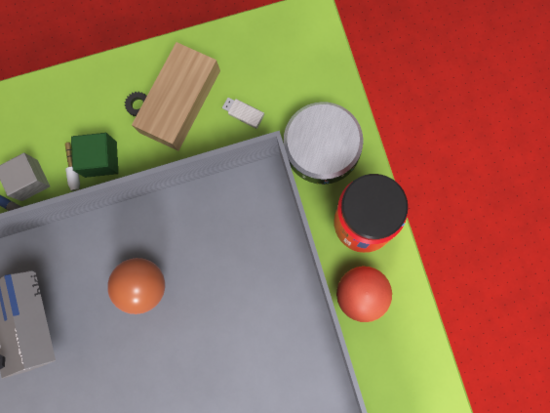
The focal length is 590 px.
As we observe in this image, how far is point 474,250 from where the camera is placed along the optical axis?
1.517 meters

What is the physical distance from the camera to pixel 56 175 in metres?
0.665

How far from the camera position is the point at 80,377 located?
623 millimetres

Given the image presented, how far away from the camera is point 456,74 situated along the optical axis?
5.251 feet

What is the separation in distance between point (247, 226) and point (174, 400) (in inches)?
7.73

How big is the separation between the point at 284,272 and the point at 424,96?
1.112 metres

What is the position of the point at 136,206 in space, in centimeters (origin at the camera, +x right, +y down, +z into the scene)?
(-15.2, 0.0, 65.0)

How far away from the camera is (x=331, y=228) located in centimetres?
63.7

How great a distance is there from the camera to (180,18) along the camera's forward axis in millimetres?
1674

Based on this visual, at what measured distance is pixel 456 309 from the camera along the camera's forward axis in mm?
1494

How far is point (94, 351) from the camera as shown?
627 mm

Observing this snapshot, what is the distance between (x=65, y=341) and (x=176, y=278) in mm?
132

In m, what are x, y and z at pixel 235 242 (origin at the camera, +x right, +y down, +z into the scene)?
(-0.043, 0.039, 0.637)

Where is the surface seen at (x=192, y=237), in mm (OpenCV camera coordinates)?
(-89, 34, 641)

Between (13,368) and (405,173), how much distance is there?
1178 mm

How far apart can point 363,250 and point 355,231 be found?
84 mm

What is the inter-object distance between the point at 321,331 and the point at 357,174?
17.5 centimetres

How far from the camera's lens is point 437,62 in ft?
5.280
